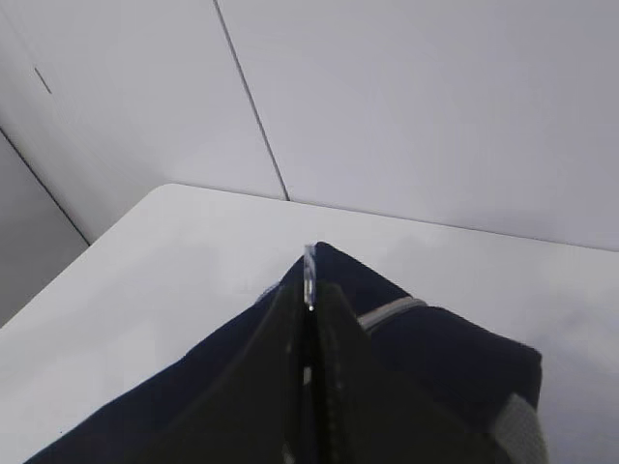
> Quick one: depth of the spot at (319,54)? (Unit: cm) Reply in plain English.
I'd say 47.0 cm.
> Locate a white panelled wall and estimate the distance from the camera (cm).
(406,107), 45.9 cm
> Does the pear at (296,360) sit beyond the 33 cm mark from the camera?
I can't tell, because I don't see any pear.
